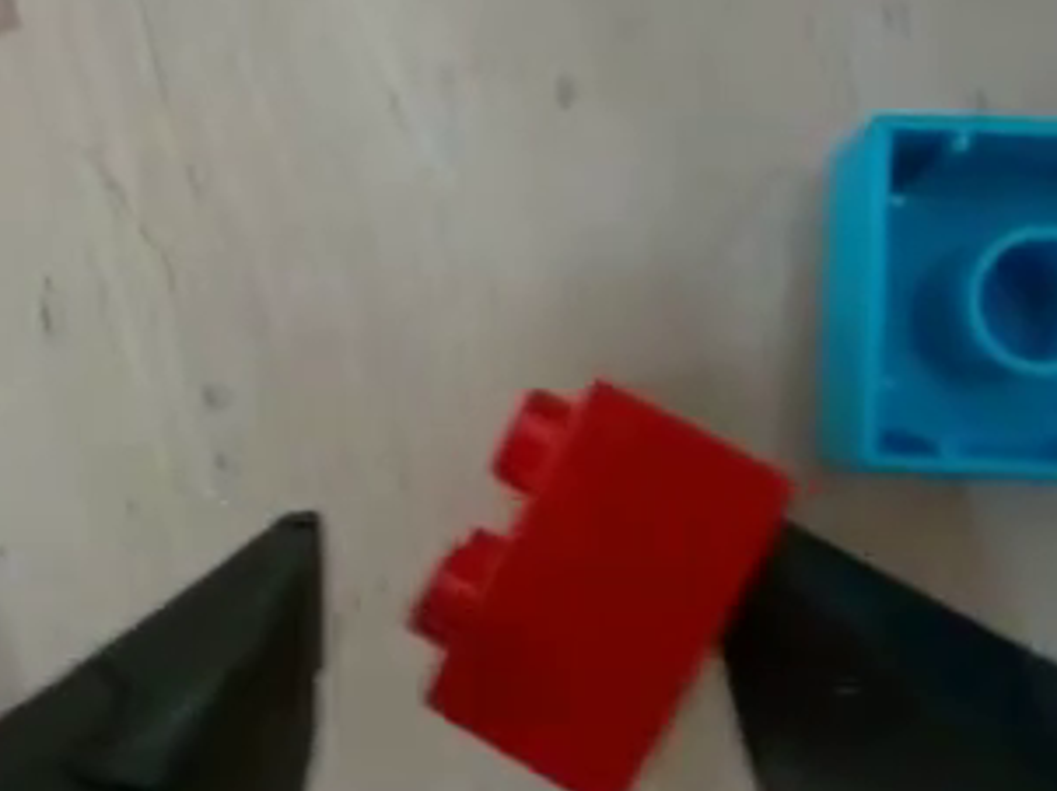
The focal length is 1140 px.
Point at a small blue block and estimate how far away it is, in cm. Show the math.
Pixel: (1034, 299)
Edges: (1028, 477), (1043, 121)
Size in pixels = sqrt((1043 - 1028)^2 + (477 - 121)^2) = 356 px
Real size: about 3.1 cm
Depth = focal length * real size / size in pixels = 1140 * 3.1 / 356 = 9.9 cm
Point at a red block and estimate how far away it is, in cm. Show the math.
Pixel: (575, 607)
Edges: (494, 744), (678, 418)
Size in pixels = sqrt((678 - 494)^2 + (744 - 418)^2) = 374 px
Real size: about 3.0 cm
Depth = focal length * real size / size in pixels = 1140 * 3.0 / 374 = 9.1 cm
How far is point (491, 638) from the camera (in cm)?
9.1
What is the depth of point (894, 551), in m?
0.121
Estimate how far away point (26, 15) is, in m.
0.133
